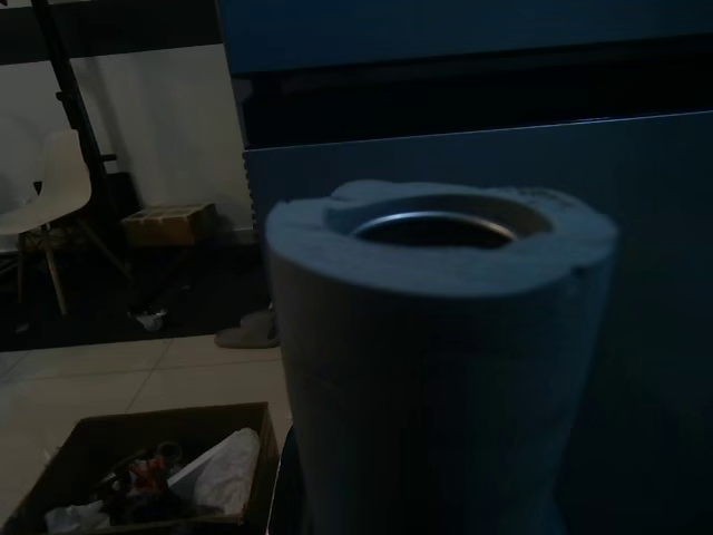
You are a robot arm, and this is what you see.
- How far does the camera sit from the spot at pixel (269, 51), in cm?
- The camera is 27.3cm from the spot at pixel (269, 51).
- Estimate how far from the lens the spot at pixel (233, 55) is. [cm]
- 27.4cm, roughly.
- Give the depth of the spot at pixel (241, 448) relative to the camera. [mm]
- The camera is 937mm from the spot at pixel (241, 448).
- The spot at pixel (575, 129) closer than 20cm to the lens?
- No
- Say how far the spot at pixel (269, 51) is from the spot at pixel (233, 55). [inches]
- Roughly 0.9in.
